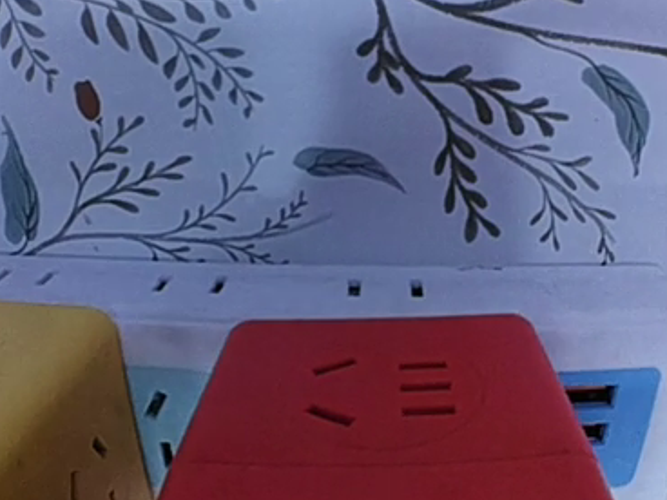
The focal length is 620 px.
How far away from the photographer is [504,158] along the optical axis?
0.133 m

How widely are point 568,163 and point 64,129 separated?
0.118 meters

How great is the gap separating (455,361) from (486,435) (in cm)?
1.8

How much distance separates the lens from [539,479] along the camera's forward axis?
0.231 ft

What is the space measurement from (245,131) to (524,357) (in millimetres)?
77

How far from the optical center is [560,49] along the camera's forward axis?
0.123 m

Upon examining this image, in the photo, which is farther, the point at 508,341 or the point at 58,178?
the point at 58,178

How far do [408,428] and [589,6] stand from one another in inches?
3.82

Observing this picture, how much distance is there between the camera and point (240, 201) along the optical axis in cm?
14.0

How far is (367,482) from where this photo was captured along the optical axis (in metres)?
0.072

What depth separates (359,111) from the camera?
0.429 feet

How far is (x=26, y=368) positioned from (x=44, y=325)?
14 mm

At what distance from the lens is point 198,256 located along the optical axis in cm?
14.5

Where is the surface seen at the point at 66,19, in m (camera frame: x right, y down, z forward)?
(-0.063, -0.052, 0.127)

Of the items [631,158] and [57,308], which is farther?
[631,158]

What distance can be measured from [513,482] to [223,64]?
10.2cm

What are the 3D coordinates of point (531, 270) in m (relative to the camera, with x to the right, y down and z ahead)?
(0.046, 0.005, 0.139)

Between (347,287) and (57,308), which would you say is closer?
(57,308)

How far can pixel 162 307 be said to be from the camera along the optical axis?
0.395ft

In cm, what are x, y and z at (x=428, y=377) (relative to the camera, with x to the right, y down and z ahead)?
(1.4, 1.9, 9.1)

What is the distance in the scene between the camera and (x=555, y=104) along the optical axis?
12.7cm
